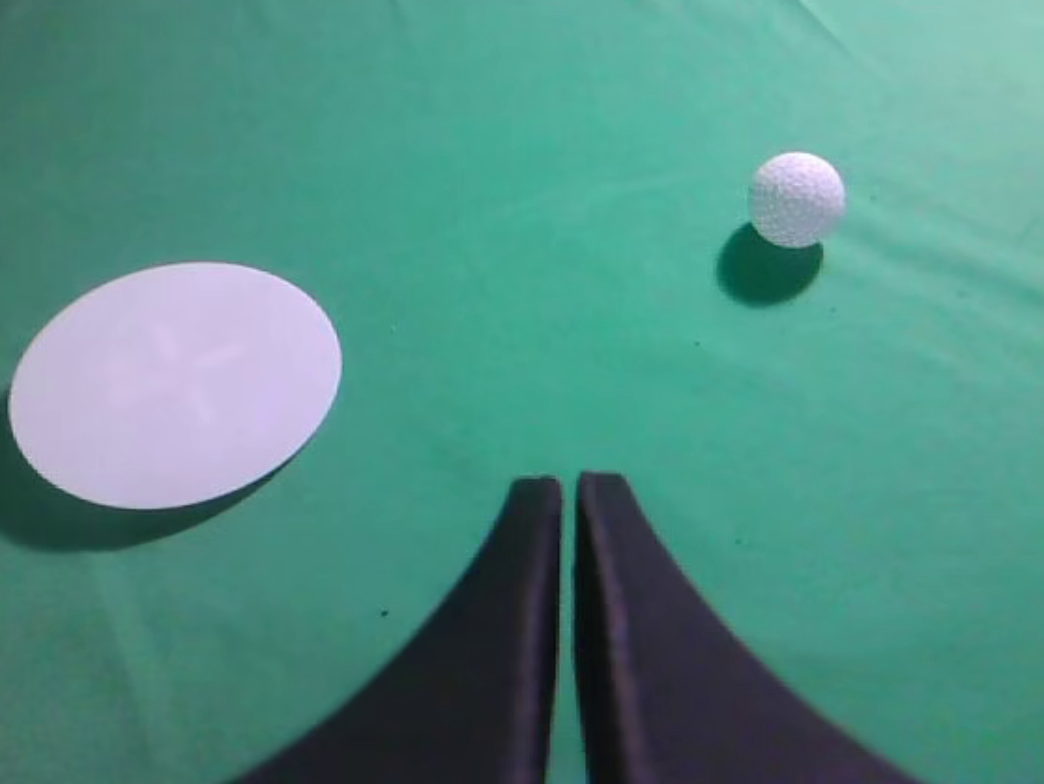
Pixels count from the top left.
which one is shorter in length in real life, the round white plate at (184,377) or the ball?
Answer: ball
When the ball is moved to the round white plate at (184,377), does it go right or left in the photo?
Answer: left
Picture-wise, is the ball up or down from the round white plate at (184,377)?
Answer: up
